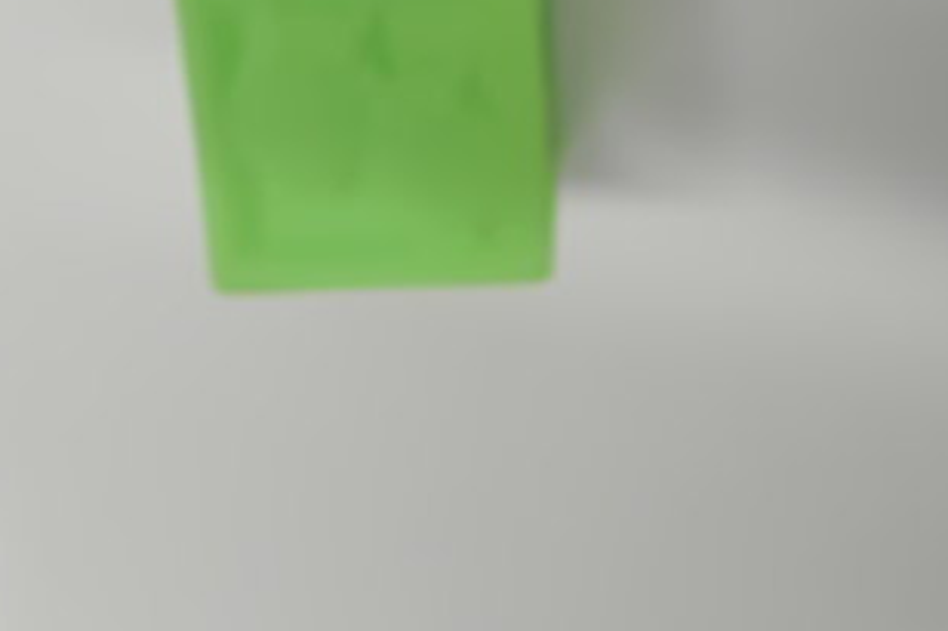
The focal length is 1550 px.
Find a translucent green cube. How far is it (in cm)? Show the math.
Position in the image: (364, 38)
Edge pixels: (193, 102), (550, 85)
Apparent size = sqrt((550 - 193)**2 + (102 - 85)**2) = 357 px
True size ~ 5.4 cm
Depth = focal length * true size / apparent size = 1550 * 5.4 / 357 = 23.4 cm
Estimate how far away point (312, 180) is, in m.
0.240
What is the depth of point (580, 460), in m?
0.312
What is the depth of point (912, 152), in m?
0.294
